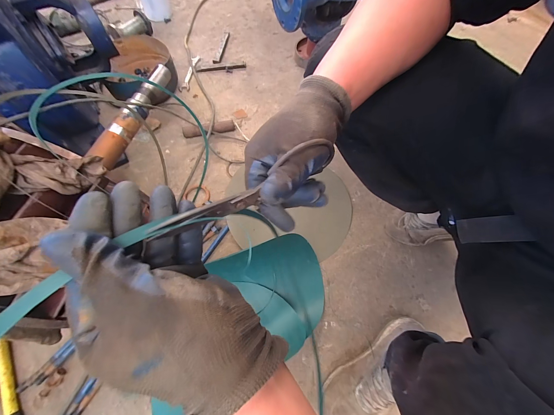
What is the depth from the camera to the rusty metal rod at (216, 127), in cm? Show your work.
Opposite edges: (182, 132), (234, 124)
Physical size across the line of sight: about 18.7 cm
Apparent size = sqrt((234 - 182)^2 + (132 - 124)^2) = 53 px
Focal length: about 230 px
Depth = focal length * physical size / apparent size = 230 * 18.7 / 53 = 81.2 cm
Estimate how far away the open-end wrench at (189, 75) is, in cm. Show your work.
Opposite edges: (198, 55), (183, 90)
Physical size across the line of sight: about 15.8 cm
Apparent size = sqrt((198 - 183)^2 + (90 - 55)^2) = 38 px
Depth = focal length * physical size / apparent size = 230 * 15.8 / 38 = 95.6 cm
